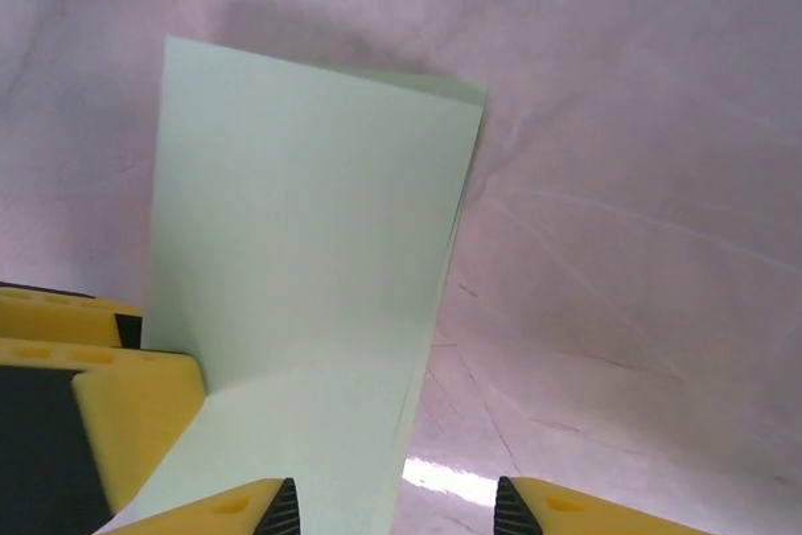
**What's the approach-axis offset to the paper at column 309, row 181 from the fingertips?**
The paper at column 309, row 181 is 66mm ahead.

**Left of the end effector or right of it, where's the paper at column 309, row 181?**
Left!

